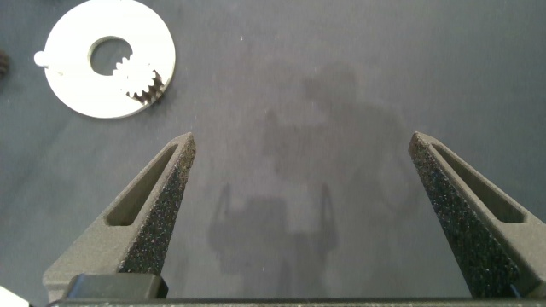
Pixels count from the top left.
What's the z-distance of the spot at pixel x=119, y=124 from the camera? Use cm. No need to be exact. 30cm
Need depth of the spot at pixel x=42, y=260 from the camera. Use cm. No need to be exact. 27cm
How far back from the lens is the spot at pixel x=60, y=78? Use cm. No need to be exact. 29cm
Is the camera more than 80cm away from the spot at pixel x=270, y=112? No
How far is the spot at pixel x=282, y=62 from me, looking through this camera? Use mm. 315mm
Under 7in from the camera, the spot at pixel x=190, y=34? No
